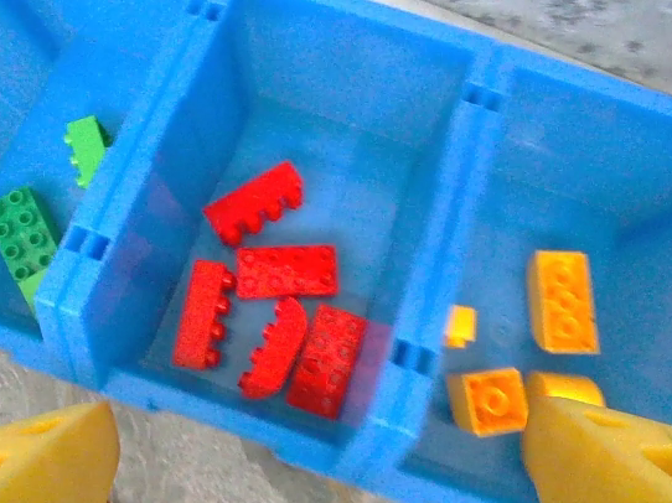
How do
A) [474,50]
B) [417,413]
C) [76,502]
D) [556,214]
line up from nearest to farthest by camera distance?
[76,502] → [417,413] → [474,50] → [556,214]

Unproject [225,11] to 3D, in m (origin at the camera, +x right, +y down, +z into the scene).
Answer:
(-0.058, -0.125, 0.247)

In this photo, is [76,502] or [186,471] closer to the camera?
[76,502]

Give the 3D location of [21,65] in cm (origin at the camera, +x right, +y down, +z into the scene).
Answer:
(-21.5, -12.8, 31.7)

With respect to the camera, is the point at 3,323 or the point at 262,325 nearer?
the point at 3,323

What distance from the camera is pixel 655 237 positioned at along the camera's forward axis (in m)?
0.31

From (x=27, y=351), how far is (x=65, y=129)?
16.9 centimetres

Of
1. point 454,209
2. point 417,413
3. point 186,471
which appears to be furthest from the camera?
point 186,471

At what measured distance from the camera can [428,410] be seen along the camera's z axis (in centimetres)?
31.3

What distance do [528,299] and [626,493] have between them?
280mm

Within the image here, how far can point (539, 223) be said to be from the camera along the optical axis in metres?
0.35

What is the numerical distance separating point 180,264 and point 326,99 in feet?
0.49

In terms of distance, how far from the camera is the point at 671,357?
260 millimetres

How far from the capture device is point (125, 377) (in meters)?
0.25

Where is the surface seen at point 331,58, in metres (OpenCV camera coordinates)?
(-0.003, -0.117, 0.291)

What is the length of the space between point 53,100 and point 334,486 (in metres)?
0.33

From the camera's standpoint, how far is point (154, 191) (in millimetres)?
236

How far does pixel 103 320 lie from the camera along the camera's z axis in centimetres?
22.8

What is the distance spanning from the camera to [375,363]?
0.771ft

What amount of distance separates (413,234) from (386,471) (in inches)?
4.57

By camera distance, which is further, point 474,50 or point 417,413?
point 474,50

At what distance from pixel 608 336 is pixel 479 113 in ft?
0.57

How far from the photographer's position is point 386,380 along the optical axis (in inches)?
8.22
